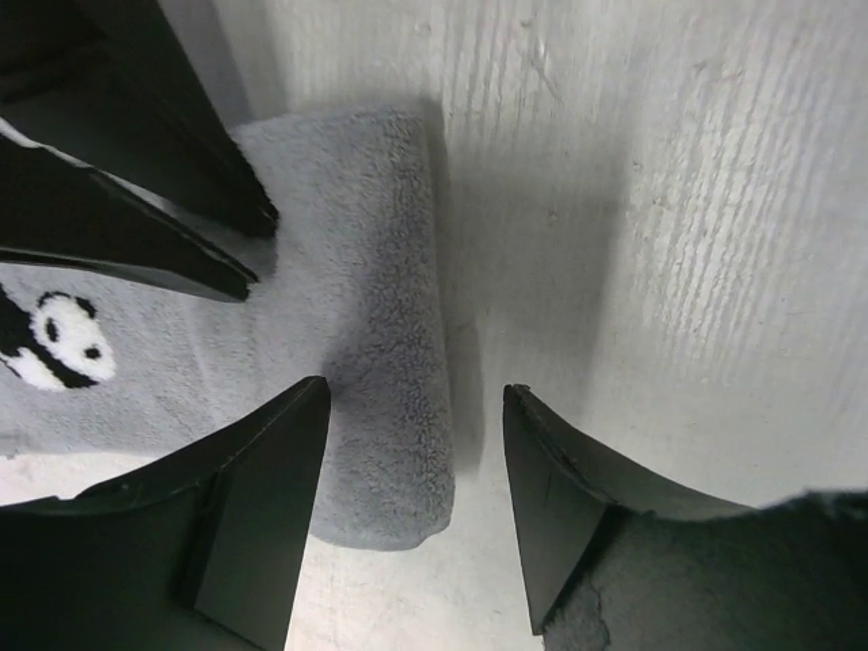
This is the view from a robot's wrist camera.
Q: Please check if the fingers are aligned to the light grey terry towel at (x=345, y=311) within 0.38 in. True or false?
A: false
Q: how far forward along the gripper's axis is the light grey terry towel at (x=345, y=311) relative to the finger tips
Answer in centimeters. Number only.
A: 2.1
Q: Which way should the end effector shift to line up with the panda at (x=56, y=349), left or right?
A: left
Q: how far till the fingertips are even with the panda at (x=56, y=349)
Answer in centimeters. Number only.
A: 5.1
